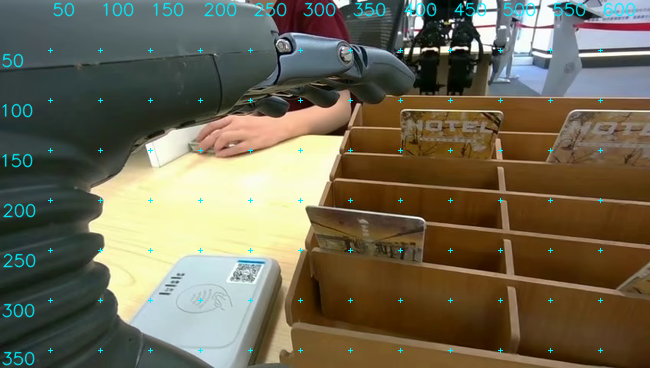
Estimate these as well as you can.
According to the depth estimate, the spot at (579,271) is 14.8 cm from the camera.
